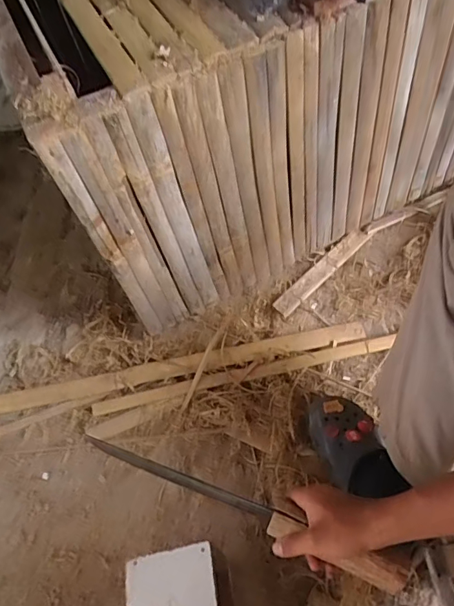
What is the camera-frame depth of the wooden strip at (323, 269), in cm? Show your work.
Edge pixels: (278, 314), (366, 230)
True span across the line of sight ≈ 22.6 cm
Span in the image = √((366 − 278)² + (314 − 230)²) = 122 px
Focal length ≈ 470 px
Depth = focal length × true span / span in the image = 470 × 22.6 / 122 = 87.1 cm
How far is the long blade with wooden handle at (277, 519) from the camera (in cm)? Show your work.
Edge pixels: (89, 442), (412, 553)
True span across the line of sight ≈ 37.7 cm
Span in the image = √((412 − 89)² + (553 − 442)²) = 342 px
Depth = focal length × true span / span in the image = 470 × 37.7 / 342 = 51.8 cm
